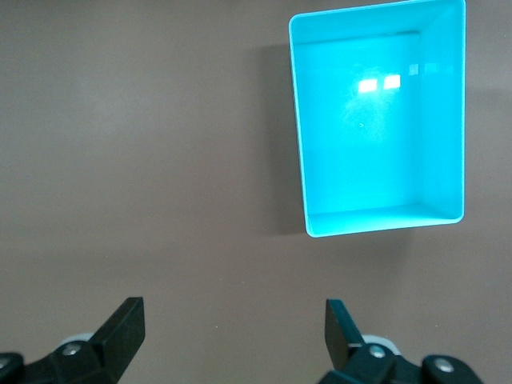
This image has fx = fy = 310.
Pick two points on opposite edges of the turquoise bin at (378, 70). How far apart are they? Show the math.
Physical size: about 24.9 cm
Edges: (296, 124), (463, 110)
Apparent size = sqrt((463 - 296)^2 + (124 - 110)^2) = 168 px
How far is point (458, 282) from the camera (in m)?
0.589
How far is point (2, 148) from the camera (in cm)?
56.4
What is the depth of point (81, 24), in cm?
52.5
